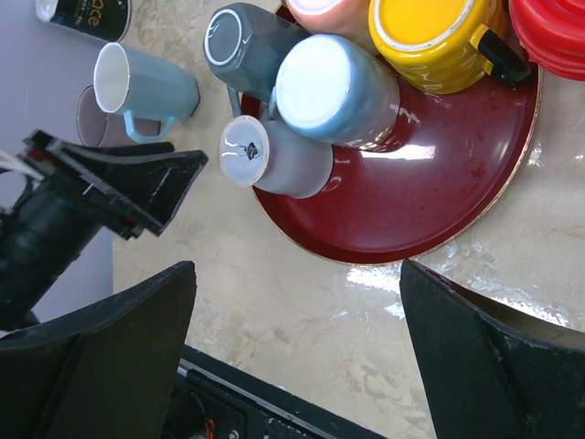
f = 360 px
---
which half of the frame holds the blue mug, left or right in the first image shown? left
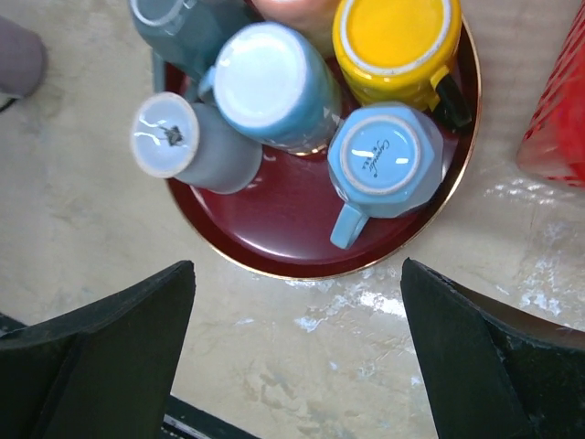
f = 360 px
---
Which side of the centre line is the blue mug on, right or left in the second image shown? right
